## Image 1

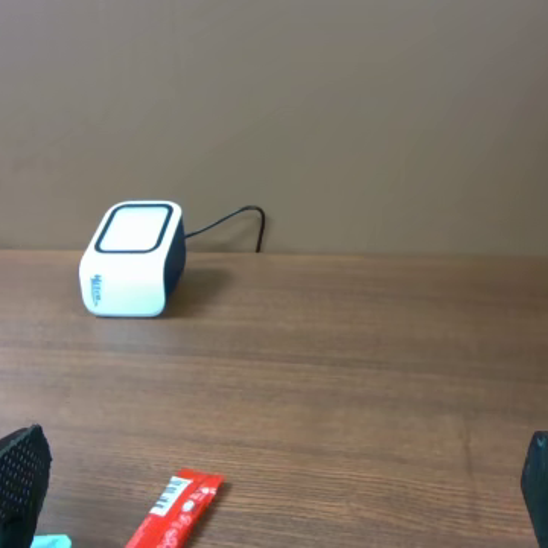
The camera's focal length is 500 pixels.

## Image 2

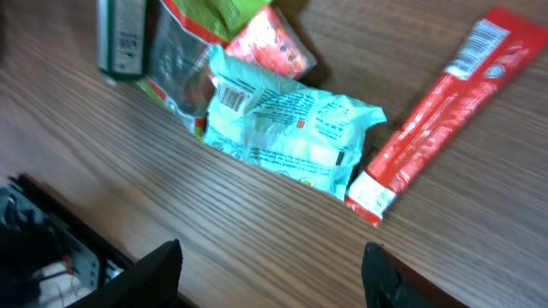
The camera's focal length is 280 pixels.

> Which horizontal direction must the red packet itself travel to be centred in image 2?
left
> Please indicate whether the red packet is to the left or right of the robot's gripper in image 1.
left
